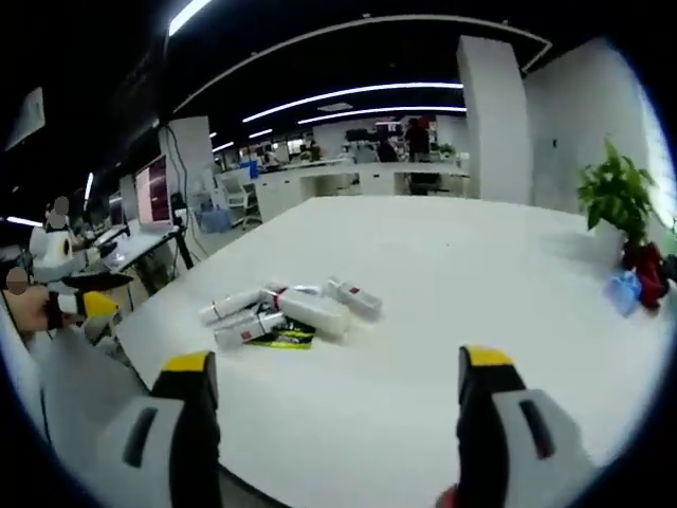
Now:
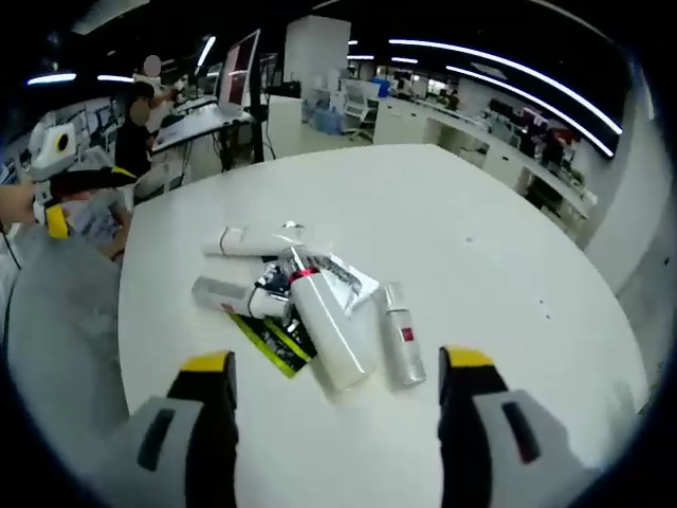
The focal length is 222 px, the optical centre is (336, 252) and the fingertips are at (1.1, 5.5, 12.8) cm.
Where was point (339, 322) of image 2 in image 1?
[316, 304]
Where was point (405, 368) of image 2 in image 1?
[364, 305]
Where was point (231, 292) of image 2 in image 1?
[245, 323]
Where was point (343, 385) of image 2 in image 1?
[342, 333]
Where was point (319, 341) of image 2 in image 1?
[312, 321]
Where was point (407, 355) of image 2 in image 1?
[360, 298]
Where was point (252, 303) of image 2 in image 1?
[261, 321]
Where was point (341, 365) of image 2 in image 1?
[333, 323]
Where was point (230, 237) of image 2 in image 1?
[219, 302]
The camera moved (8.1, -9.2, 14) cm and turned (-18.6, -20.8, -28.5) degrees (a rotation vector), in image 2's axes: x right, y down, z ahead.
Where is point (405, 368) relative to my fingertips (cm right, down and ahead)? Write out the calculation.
Same point in image 1: (364, 305)
Lens distortion: too large to triangulate
Estimated depth ≈ 18.0 cm
Right of the camera ≈ 6.4 cm
Down from the camera ≈ 10.9 cm
From the fingertips = (right, down, depth) − fingertips = (6.4, 10.9, 18.0) − (1.1, 5.5, 12.8) = (5.3, 5.4, 5.2) cm
Between the fingers? no
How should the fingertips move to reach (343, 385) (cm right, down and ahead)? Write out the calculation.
Same point in image 1: (342, 333)
Lens distortion: too large to triangulate
Estimated depth ≈ 17.5 cm
Right of the camera ≈ 0.6 cm
Down from the camera ≈ 12.1 cm
From the fingertips = (right, down, depth) − fingertips = (0.6, 12.1, 17.5) − (1.1, 5.5, 12.8) = (-0.5, 6.6, 4.7) cm
Between the fingers? no
